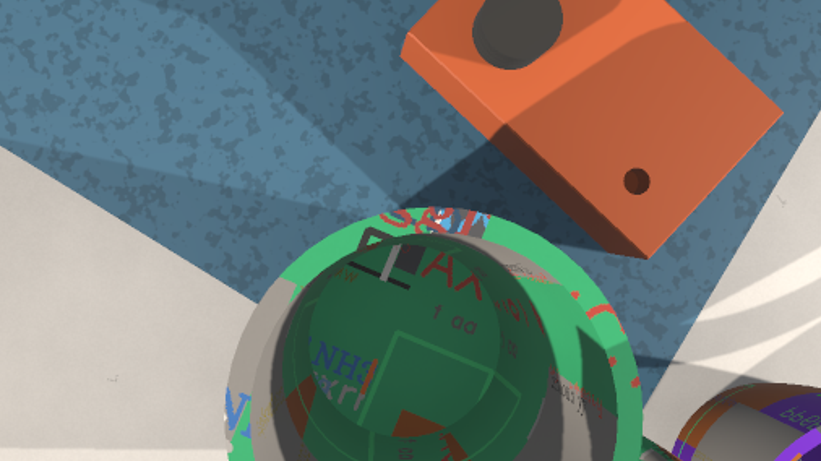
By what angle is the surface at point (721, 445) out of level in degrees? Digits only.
87
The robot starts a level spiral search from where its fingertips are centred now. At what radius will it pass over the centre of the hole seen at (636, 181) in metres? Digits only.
0.10
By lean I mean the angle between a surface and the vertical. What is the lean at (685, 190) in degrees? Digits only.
90
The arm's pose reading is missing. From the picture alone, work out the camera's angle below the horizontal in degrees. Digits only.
86
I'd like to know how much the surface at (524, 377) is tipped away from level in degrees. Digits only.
85
